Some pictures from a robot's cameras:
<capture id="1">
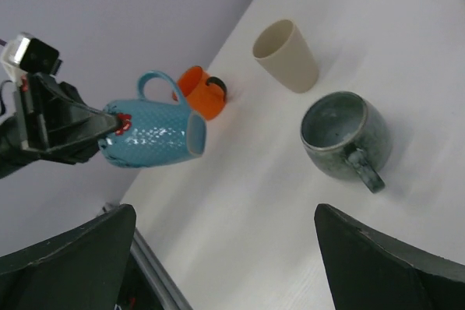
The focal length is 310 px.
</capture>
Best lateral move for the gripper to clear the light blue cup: right.
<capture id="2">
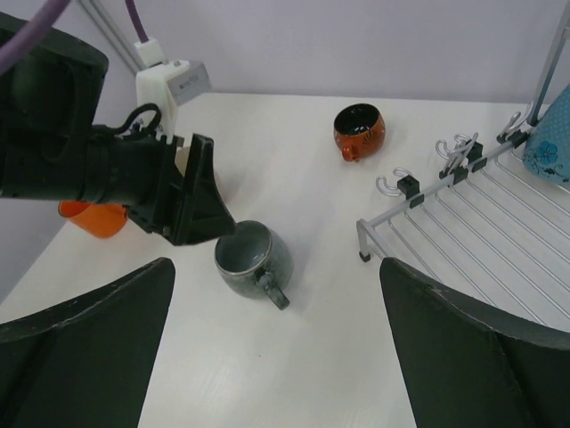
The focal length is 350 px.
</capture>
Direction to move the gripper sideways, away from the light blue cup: left.
